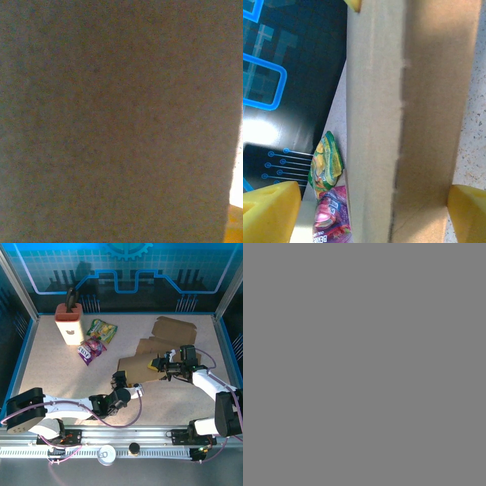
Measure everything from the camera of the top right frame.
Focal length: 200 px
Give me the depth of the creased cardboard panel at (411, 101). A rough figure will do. It's roughly 6 centimetres from the lens.
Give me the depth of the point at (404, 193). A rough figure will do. It's roughly 7 centimetres from the lens.
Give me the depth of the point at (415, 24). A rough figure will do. It's roughly 6 centimetres from the lens.
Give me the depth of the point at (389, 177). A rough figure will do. It's roughly 7 centimetres from the lens.
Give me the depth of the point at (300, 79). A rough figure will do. It's roughly 59 centimetres from the lens.
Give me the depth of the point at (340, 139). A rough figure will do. It's roughly 49 centimetres from the lens.
